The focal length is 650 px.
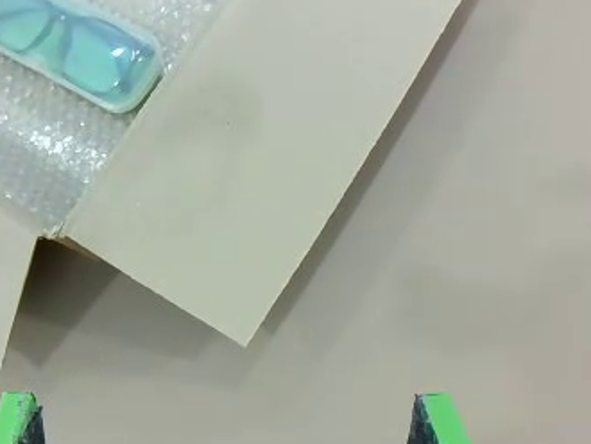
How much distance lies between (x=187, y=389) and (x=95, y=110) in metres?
0.21

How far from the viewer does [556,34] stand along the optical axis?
466mm

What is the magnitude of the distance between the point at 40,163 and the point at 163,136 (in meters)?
0.14

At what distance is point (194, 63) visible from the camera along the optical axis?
357mm

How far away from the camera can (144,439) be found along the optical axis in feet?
1.34

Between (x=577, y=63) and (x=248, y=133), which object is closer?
(x=248, y=133)

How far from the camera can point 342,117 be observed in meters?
0.40

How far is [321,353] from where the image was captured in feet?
1.38

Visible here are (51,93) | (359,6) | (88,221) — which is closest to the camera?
(88,221)

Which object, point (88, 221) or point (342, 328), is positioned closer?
point (88, 221)

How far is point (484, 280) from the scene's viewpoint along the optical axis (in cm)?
43.0

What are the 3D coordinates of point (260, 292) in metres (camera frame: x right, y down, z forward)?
(-0.021, 0.042, 0.386)

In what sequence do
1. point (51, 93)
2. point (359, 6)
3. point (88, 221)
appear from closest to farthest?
point (88, 221) → point (359, 6) → point (51, 93)

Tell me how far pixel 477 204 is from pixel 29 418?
0.37 m

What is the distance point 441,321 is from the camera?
16.71 inches

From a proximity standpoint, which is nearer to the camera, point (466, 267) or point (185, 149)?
point (185, 149)

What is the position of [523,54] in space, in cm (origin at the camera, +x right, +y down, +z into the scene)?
(17.5, -12.7, 46.2)

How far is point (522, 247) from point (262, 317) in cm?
18.9

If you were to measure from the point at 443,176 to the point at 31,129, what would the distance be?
29.6 cm

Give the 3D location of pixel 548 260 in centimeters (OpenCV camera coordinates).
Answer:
(17.9, 2.6, 43.4)

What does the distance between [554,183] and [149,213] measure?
0.28 meters

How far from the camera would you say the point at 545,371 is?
41.9cm

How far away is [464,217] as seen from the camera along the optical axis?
43.8 cm
